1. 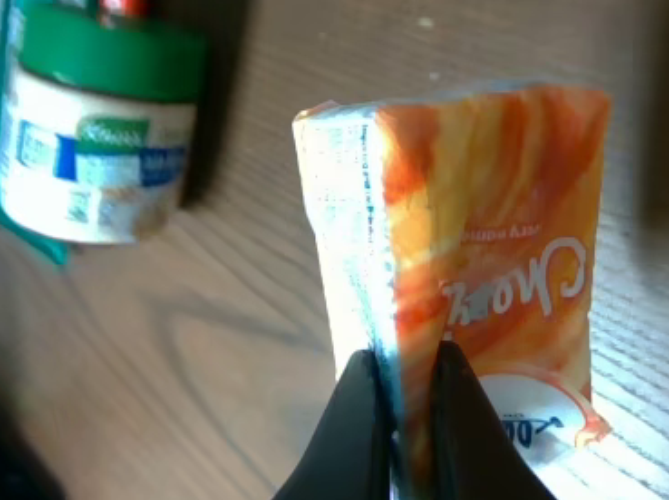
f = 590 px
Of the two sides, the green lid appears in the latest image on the left.
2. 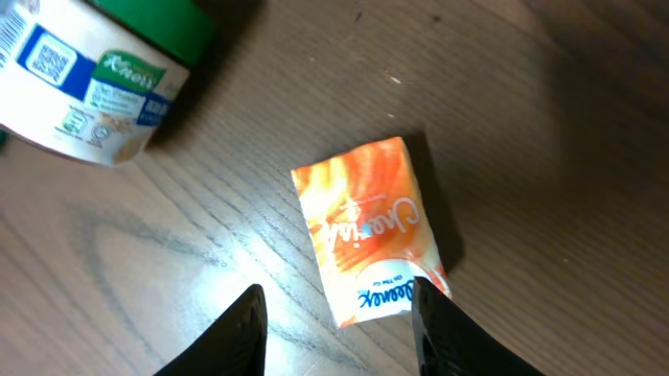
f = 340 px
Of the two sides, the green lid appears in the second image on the left.
